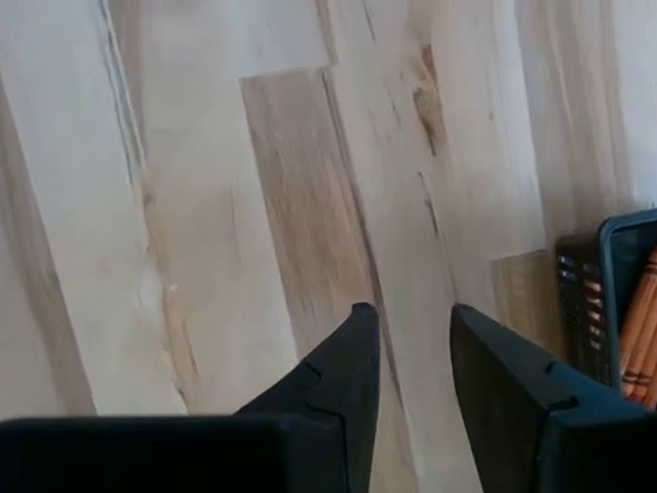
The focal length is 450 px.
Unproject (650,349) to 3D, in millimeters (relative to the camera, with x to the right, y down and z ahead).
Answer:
(168, 54, 213)

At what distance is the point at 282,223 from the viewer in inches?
7.95

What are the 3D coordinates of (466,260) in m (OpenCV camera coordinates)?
(0.067, 0.007, 0.211)

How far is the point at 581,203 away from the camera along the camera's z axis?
21.4 centimetres

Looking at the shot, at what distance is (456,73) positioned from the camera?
202 millimetres

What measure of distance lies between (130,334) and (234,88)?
0.115 m

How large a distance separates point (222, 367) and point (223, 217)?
68 millimetres

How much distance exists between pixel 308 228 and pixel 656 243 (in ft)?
0.599

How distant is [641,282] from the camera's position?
0.213 metres

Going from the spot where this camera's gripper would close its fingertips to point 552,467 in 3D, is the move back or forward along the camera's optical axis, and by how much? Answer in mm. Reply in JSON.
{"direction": "back", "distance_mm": 52}

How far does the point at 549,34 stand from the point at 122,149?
203mm

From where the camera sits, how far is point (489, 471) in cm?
7.7

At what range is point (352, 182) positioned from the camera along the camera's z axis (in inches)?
7.99

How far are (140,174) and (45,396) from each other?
10.2 centimetres

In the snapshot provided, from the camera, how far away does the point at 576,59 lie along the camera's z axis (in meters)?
0.207

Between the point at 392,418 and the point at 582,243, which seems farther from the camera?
the point at 392,418

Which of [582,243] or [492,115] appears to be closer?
[582,243]

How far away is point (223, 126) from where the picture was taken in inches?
7.71

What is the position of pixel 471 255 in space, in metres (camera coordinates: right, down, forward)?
(0.070, 0.004, 0.211)

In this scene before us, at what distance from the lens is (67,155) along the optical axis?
192mm

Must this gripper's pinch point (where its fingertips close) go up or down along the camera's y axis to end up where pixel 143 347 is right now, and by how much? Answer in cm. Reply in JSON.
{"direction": "down", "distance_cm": 2.5}

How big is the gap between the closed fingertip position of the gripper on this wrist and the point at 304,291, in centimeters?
10.4

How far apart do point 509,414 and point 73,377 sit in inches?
7.59

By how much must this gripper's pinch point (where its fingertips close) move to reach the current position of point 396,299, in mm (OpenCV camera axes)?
(9, 6, 103)
